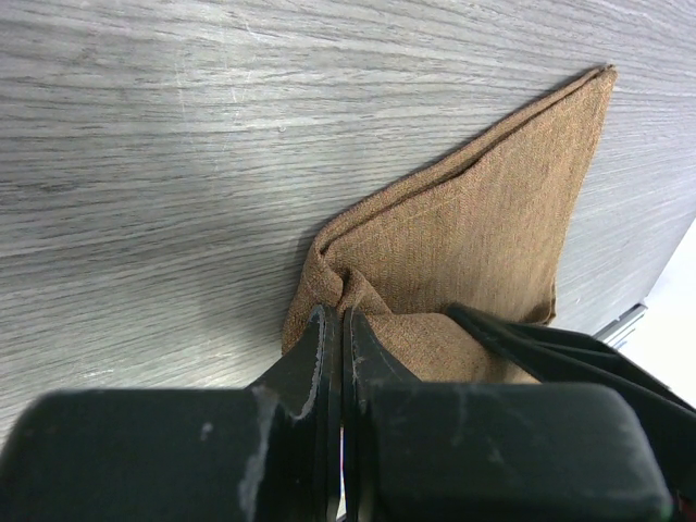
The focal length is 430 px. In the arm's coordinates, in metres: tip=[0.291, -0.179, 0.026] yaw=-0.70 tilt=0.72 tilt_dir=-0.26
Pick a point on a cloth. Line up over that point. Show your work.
Cloth: at (468, 233)
Going straight down, the gripper lands at: (313, 294)
Gap right in the picture ≈ 0.088 m
Gap up in the picture ≈ -0.003 m
Picture right, in the arm's axes = (cos(yaw), sin(yaw)) = (cos(-0.70), sin(-0.70)) = (0.765, -0.644)
Picture up, in the arm's axes = (-sin(yaw), cos(yaw)) = (0.644, 0.765)
Move = gap right · picture right + gap up · picture up = 0.088 · (0.765, -0.644) + (-0.003) · (0.644, 0.765) = (0.065, -0.059) m
New position = tip + move = (0.291, -0.179) + (0.065, -0.059) = (0.356, -0.238) m
Distance to move = √(0.065² + (-0.059)²) = 0.088 m
Lined up before moving (within 0.02 m)? 0.088 ≥ 0.02, so no
